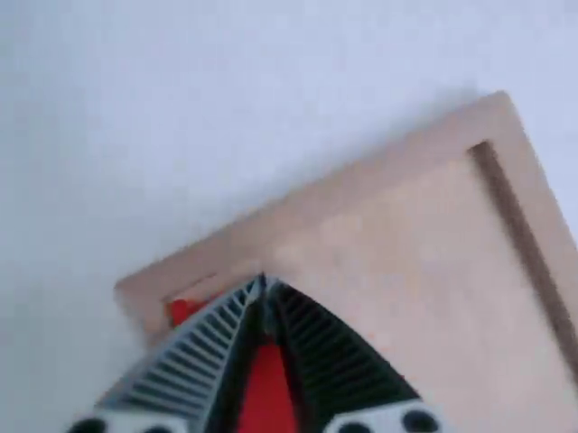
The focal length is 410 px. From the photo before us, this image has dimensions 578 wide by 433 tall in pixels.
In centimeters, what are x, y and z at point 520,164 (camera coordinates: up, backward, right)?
(1.4, -11.2, 6.3)

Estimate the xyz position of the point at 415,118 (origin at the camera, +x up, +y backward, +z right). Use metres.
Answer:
(0.029, -0.120, 0.037)

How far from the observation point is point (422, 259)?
12.5 centimetres

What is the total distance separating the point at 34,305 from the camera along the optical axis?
0.428 ft

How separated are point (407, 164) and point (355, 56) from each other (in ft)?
0.113

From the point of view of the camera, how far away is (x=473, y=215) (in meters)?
0.122

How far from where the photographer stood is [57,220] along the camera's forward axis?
12.5 cm

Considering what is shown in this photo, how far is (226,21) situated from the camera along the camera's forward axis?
114mm

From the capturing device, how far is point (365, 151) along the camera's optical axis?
122 millimetres

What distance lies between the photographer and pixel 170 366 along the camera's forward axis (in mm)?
89

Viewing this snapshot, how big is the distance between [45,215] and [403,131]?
11.0 centimetres

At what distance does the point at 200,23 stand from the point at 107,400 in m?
0.097

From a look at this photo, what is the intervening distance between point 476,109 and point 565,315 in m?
0.069

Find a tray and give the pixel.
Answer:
[405,234]

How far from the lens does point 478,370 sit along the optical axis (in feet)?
0.436

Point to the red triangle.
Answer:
[268, 388]
